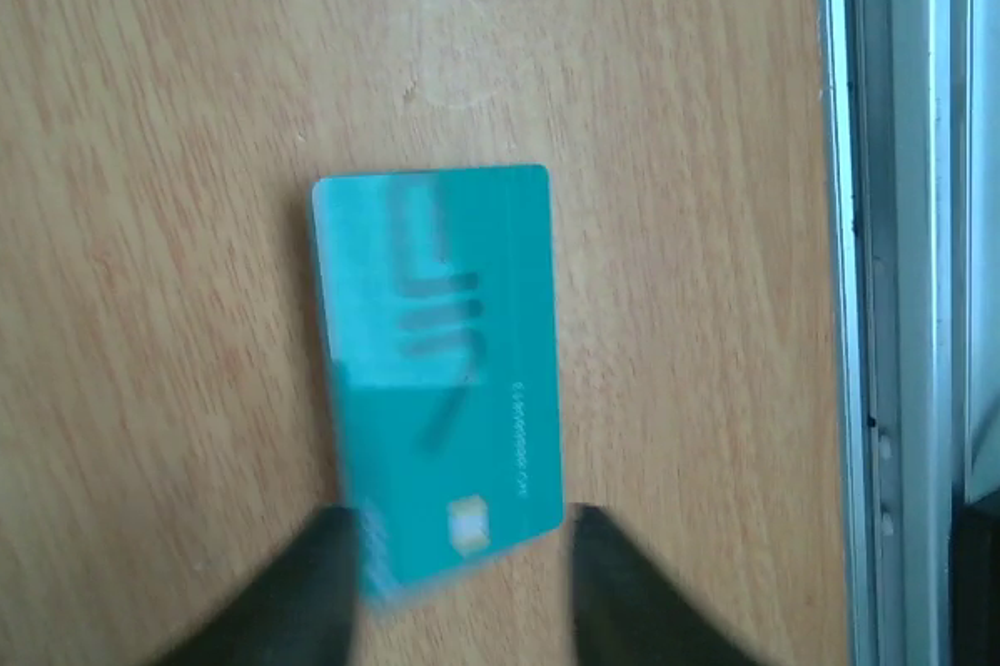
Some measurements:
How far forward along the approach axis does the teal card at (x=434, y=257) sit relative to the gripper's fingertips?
1.8 in
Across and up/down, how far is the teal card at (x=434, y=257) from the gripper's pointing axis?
0.2 in left, then 1.0 in up
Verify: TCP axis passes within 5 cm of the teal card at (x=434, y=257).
yes
